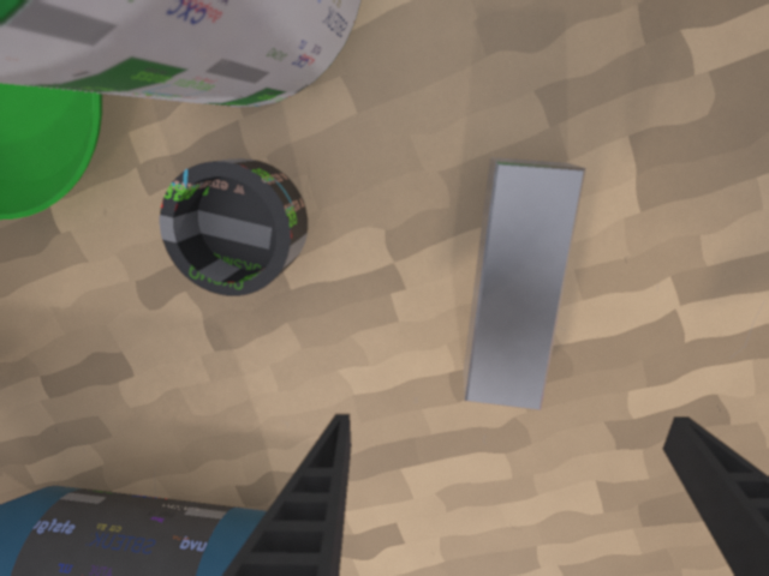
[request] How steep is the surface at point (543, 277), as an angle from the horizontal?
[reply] ~0°
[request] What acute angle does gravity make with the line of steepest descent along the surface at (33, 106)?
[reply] ~90°
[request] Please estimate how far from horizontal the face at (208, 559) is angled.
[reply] ~64°
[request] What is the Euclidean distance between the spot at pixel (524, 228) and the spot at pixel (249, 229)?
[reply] ~9 centimeters
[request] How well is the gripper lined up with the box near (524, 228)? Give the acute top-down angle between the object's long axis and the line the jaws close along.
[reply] ~86°
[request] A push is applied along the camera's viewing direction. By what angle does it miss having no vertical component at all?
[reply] ~71°
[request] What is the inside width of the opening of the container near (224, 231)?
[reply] ~3 centimeters
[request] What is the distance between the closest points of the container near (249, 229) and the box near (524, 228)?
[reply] ~6 centimeters
